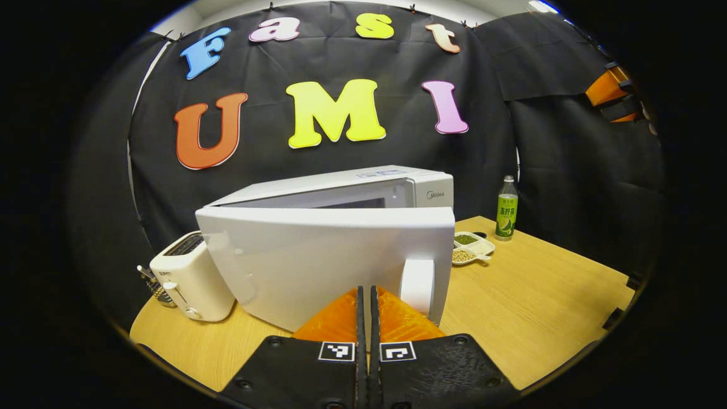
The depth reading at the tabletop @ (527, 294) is 24.9 centimetres.
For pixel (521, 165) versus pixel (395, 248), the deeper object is pixel (521, 165).
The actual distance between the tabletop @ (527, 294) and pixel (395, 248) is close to 34.1 centimetres.
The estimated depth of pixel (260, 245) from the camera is 17.4 centimetres.
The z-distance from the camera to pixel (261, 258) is 18.2 centimetres.
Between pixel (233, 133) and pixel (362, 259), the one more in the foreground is pixel (362, 259).
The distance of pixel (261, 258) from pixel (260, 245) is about 1.9 centimetres.
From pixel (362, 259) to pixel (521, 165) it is 102.5 centimetres.
